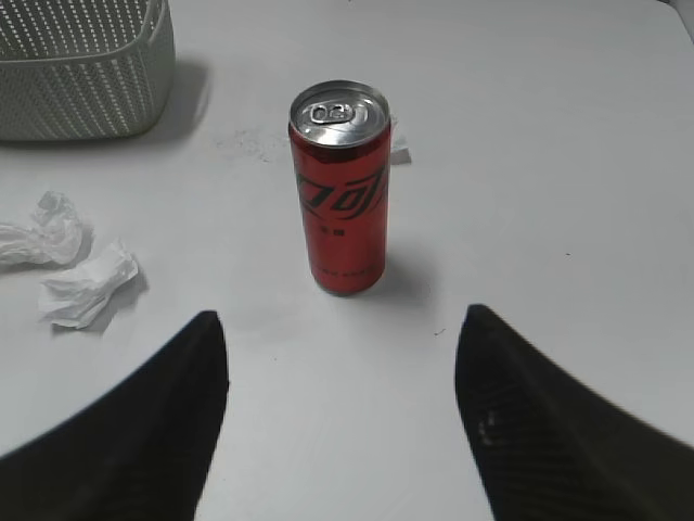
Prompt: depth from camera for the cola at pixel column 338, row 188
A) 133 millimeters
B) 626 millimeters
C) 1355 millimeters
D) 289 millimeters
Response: D

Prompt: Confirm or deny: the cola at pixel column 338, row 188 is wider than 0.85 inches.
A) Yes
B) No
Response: A

